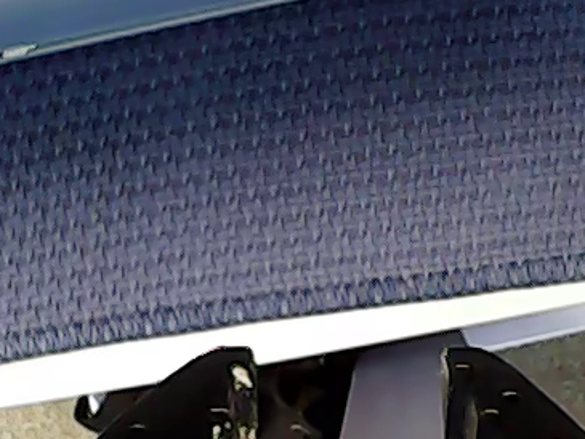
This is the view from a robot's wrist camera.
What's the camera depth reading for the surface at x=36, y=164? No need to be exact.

337 mm

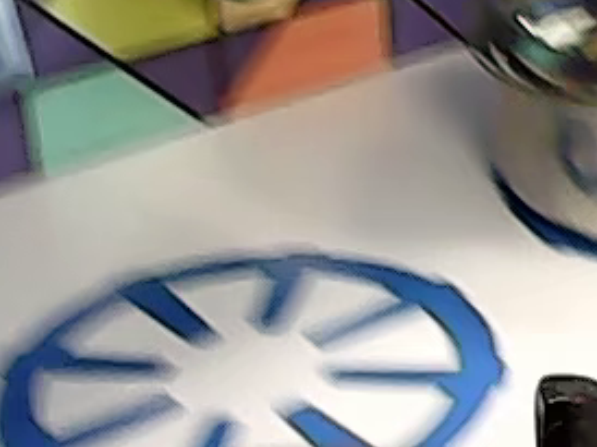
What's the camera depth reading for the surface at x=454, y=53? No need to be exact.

440 mm

